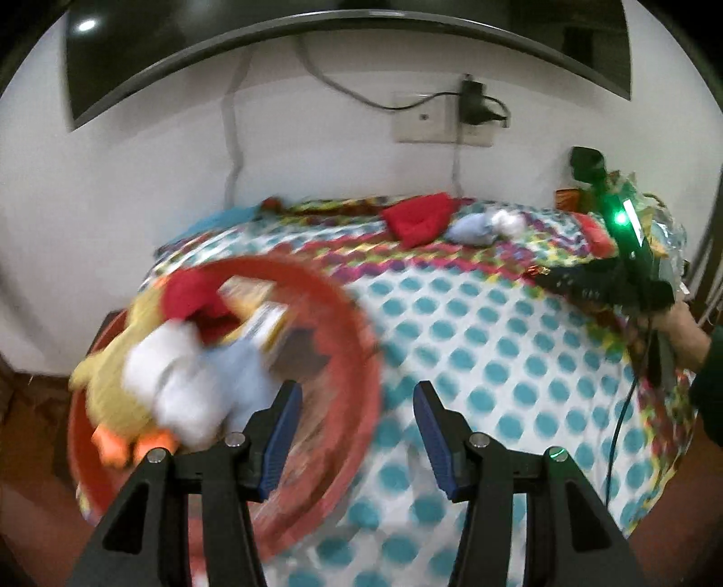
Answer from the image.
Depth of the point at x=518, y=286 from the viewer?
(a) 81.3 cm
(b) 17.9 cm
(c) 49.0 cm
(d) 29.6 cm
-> (d) 29.6 cm
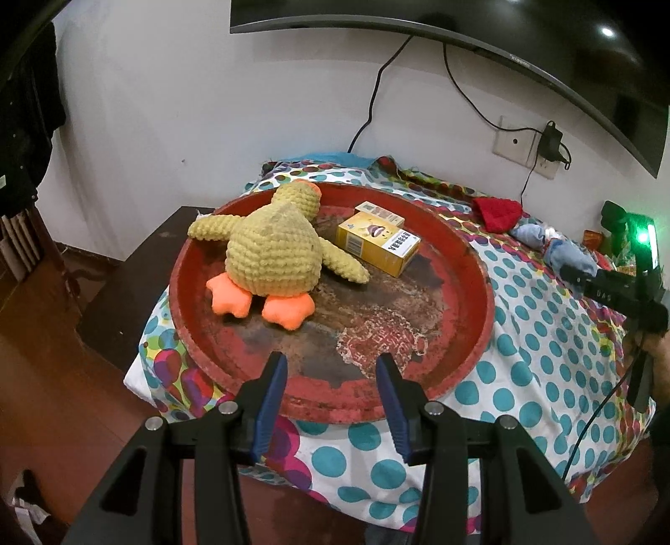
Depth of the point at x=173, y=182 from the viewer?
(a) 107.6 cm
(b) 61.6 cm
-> (b) 61.6 cm
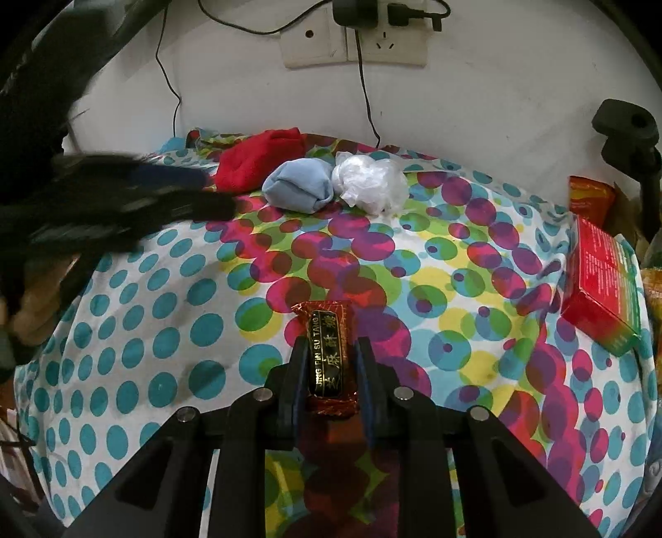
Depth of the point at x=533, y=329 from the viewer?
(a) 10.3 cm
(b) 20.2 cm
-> (a) 10.3 cm
